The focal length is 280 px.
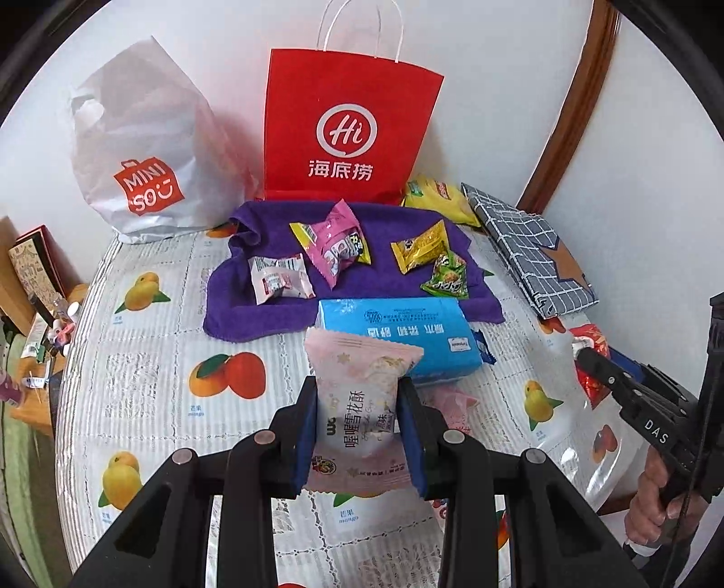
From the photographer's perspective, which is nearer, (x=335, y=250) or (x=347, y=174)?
(x=335, y=250)

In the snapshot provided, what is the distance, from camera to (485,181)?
591 millimetres

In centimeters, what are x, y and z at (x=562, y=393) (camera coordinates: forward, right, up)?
(32.0, 30.5, -11.7)

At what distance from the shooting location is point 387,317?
10.37 inches

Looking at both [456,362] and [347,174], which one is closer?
[456,362]

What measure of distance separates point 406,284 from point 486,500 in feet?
1.12

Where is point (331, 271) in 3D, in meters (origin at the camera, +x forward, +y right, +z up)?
(0.331, -0.031, 0.052)

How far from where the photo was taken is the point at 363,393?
105mm

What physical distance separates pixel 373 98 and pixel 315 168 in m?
0.14

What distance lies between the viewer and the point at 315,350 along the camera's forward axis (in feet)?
0.38

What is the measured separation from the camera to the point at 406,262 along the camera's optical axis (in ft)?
1.28

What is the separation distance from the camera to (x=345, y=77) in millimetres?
257

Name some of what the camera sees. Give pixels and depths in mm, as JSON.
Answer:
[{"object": "purple towel", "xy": [281, 312], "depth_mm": 278}, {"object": "pale pink pillow-shaped snack packet", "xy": [360, 407], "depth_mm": 103}, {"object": "small whitish-pink wrapper", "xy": [278, 281], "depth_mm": 305}]

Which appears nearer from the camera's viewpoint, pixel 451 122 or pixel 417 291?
pixel 417 291

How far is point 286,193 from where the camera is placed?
393mm

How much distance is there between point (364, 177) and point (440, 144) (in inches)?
9.57

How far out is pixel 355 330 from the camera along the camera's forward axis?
0.816ft

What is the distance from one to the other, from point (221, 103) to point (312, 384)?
1.574ft
